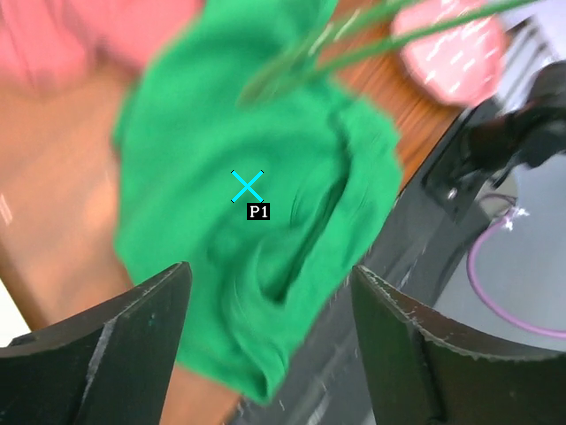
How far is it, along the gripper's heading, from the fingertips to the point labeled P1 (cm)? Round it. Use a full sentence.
The approach-axis offset between the TCP and the point labeled P1 is 12 cm.
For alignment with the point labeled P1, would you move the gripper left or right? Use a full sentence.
Relative to the gripper, the point labeled P1 is on the left.
